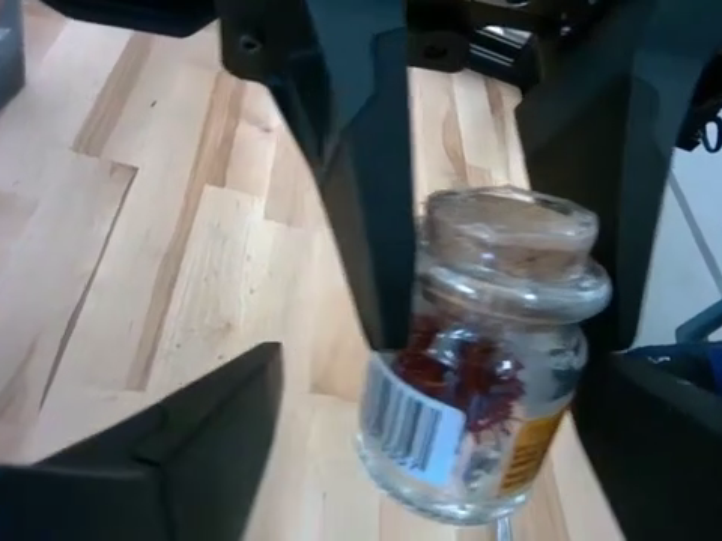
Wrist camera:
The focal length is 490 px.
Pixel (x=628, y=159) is 23 centimeters above the tabletop.
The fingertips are 18 centimeters off the tabletop.
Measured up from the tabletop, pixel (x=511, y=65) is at 2 centimeters.
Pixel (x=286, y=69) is 21 centimeters above the tabletop.
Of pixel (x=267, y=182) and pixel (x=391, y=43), pixel (x=267, y=182) is lower.
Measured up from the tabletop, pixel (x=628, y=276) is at 22 centimeters.
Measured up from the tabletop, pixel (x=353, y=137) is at 22 centimeters.
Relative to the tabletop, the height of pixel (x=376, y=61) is 23 centimeters.
